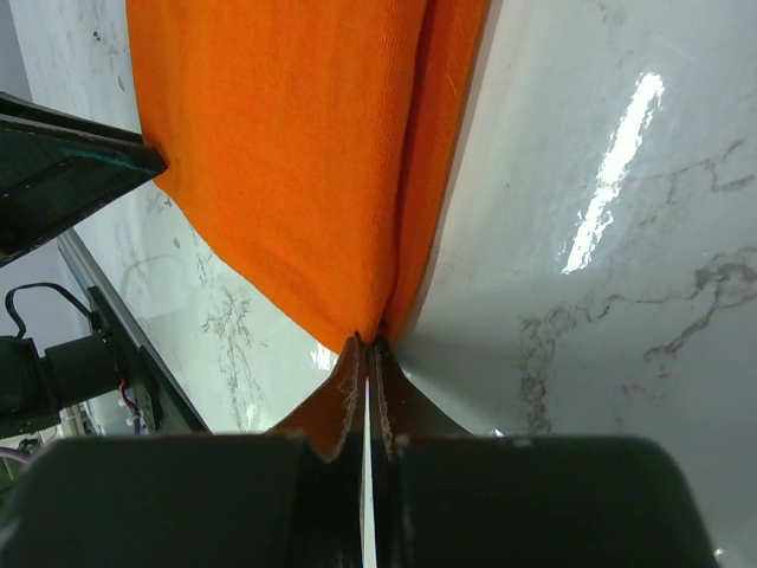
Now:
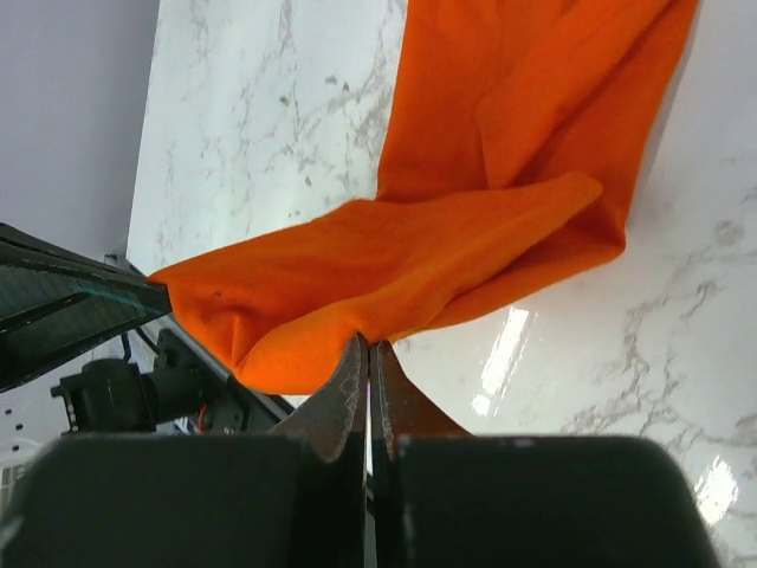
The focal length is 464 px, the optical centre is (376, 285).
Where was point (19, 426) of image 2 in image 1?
out of view
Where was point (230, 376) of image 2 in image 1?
[139, 347]
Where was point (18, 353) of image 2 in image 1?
moved
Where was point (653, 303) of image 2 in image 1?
[579, 309]
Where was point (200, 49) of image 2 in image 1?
out of view
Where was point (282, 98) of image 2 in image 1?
out of view
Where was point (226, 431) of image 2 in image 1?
[148, 409]
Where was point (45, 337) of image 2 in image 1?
moved
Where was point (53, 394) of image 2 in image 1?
out of view
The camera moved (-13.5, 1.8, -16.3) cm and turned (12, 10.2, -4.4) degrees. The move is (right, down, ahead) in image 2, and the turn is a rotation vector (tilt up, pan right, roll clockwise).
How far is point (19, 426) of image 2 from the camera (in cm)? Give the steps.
In image 1: out of view, so can't triangulate
Estimated depth ≈ 41.6 cm
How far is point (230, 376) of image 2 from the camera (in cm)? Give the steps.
In image 1: (139, 347)
Lens distortion: small
Without the rotation = (139, 347) rotated by (-12, -10.2, 4.4) degrees = (-3, 439)
Disparity in x = -3 − 230 = -233 px
Pixels from centre = -3 − 376 = -379 px
Depth = (focal length × move right − pixels from centre × move ahead) / disparity = (464 × (-13.5) − (-379) × (-16.3)) / (-233) = (-6264 − 6177.7) / (-233) = -12441.7 / (-233) = 53.4 cm
